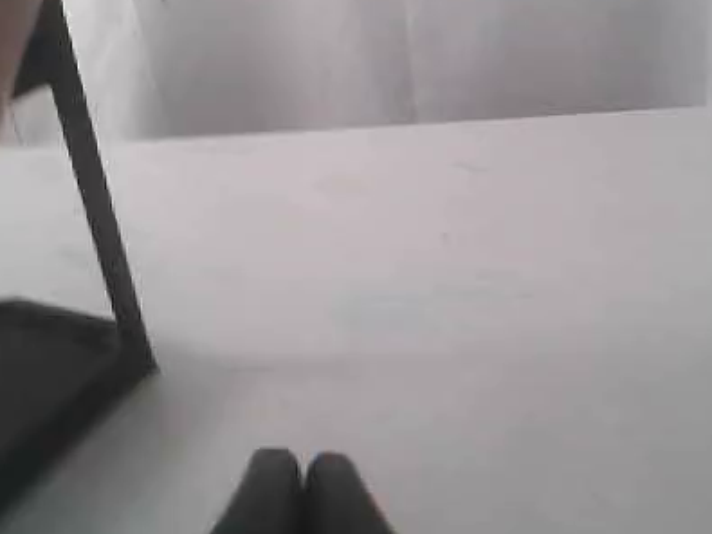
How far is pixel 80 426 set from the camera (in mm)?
422

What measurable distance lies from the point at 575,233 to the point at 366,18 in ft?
1.045

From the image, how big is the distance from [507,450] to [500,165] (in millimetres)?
304

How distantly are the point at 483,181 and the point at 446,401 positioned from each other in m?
0.245

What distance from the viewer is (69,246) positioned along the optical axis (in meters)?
0.611

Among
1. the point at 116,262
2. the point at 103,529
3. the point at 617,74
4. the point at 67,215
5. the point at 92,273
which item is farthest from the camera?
the point at 617,74

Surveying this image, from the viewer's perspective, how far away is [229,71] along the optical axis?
80.1 centimetres

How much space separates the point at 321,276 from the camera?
53.5 centimetres

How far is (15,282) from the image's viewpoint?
22.67 inches

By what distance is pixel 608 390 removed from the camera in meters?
0.415

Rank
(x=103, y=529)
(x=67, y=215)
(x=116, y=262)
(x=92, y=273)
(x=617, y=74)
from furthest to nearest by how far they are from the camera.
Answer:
(x=617, y=74) > (x=67, y=215) > (x=92, y=273) > (x=116, y=262) > (x=103, y=529)

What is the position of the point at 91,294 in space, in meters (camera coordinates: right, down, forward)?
(-0.167, 0.018, 0.550)

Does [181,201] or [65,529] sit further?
[181,201]

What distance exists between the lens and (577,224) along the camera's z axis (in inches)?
21.95

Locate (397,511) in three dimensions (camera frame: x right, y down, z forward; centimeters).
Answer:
(1.7, 10.0, 36.2)

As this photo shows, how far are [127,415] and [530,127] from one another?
0.406 meters

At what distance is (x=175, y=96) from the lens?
816 millimetres

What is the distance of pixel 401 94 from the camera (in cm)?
79.8

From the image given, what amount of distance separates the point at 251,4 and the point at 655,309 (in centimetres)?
46.1

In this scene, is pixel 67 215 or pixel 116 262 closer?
pixel 116 262

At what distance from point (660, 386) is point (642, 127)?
0.314 meters

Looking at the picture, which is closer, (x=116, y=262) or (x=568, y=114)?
(x=116, y=262)

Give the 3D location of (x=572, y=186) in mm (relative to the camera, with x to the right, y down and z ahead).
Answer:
(143, -53, 603)
